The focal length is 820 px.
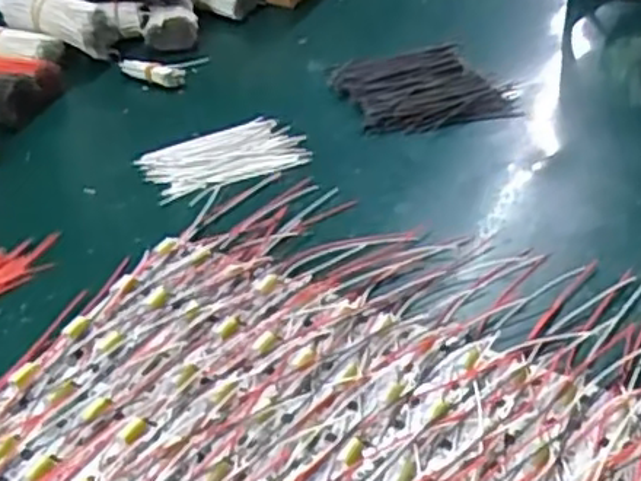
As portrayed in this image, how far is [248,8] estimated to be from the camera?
2.227ft

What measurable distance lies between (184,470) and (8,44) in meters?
0.424

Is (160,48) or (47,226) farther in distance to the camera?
(160,48)

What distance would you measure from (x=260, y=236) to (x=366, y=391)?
5.00 inches

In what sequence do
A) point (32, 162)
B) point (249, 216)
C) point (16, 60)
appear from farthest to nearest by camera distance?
point (16, 60)
point (32, 162)
point (249, 216)

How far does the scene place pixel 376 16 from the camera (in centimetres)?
68.1

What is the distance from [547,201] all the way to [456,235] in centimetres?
6.0

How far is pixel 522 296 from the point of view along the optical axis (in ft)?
1.348

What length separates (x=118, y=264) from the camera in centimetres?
45.5

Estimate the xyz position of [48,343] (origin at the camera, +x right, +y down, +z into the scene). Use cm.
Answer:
(-13.5, 5.1, 41.0)

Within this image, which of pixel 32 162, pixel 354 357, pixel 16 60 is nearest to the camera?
pixel 354 357

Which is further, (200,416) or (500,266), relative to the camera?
(500,266)

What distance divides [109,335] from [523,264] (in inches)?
8.42

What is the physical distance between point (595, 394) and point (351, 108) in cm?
27.2

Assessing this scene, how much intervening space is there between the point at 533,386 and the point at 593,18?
0.400 metres

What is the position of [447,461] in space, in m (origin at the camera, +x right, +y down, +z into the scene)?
(0.052, 0.090, 0.337)

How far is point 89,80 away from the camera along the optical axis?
620 millimetres

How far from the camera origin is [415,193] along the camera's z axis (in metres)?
0.492

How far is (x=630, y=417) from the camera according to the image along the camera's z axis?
343mm

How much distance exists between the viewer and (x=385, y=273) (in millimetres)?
431

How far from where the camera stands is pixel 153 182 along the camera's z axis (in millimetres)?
515

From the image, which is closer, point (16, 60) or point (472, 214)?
point (472, 214)

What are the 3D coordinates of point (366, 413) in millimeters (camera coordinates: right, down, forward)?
(20, 74, 354)
